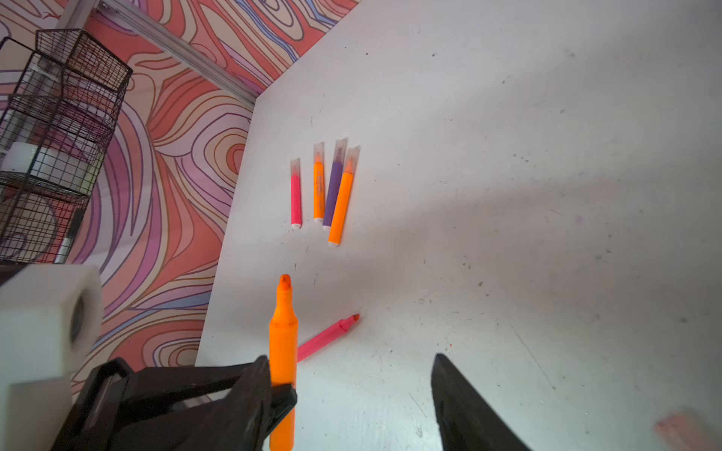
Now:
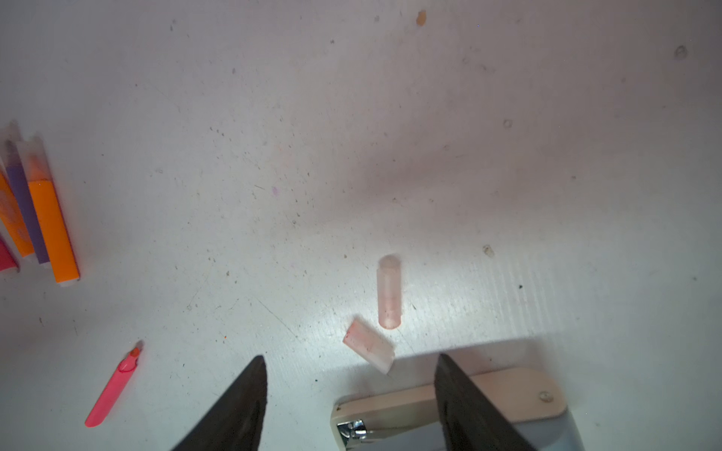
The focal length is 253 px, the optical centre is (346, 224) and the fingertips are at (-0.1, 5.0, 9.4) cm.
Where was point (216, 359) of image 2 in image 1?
[429, 362]
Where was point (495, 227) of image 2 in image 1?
out of view
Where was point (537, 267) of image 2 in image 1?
out of view
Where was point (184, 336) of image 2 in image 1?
[404, 325]
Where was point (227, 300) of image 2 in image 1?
[469, 309]
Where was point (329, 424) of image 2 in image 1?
out of view
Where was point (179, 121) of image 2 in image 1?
[481, 147]
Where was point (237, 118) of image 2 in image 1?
[551, 150]
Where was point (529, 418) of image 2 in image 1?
out of view
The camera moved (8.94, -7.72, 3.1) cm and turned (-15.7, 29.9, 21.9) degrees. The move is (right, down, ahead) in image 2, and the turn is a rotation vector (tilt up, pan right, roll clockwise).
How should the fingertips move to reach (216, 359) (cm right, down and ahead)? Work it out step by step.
Match in image 1: (429, 362)
Lens distortion: small
With the camera's turn undone = (429, 362) rotated by (15.7, -29.9, -21.9) degrees = (321, 266)
Disparity in x = 321 - 216 = 105 px
Pixels from centre = 321 - 346 = -25 px
Depth = (focal length * move right - pixels from centre * move ahead) / disparity = (253 * 8.94 - (-25) * 3.1) / 105 = (2261.82 - (-77.5)) / 105 = 2339.32 / 105 = 22.3 cm
Right of the camera ~ -11.4 cm
Down from the camera ~ 11.2 cm
Offset = (right, down, depth) - fingertips = (-11.4, 11.2, 22.3) - (-0.1, 5.0, 9.4) = (-11.3, 6.2, 12.9) cm
Between the fingers? no
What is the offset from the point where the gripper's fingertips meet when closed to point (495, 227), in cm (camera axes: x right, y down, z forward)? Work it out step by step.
Match in image 1: out of view, so can't triangulate
Estimated depth ~ 15.4 cm
Right of the camera = (x - centre x) * depth / focal length = (495 - 346) * 15.4 / 253 = 9.1 cm
Down from the camera = (y - centre y) * depth / focal length = (227 - 224) * 15.4 / 253 = 0.2 cm
Offset = (right, down, depth) - fingertips = (9.1, 0.2, 15.4) - (-0.1, 5.0, 9.4) = (9.2, -4.8, 6.0) cm
Between the fingers? no
